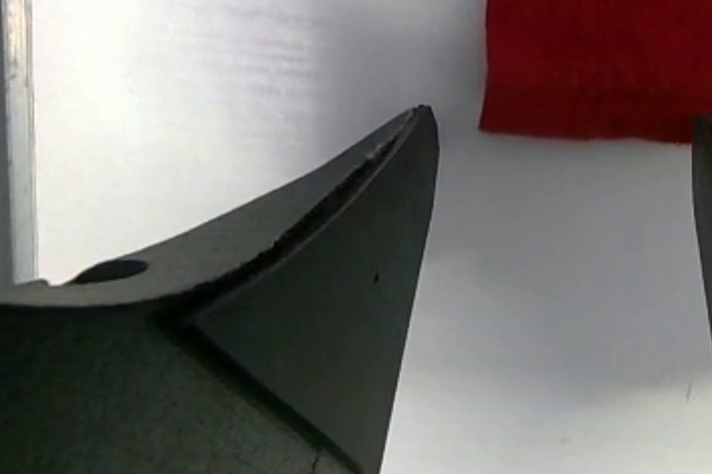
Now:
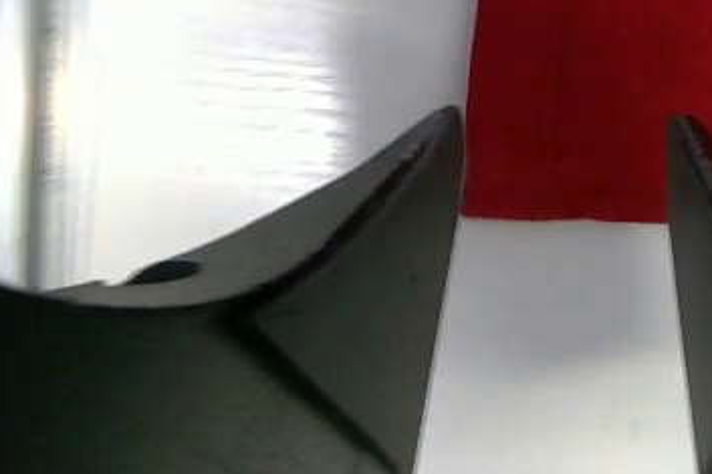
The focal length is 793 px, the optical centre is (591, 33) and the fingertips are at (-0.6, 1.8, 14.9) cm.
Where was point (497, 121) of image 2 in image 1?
[526, 18]
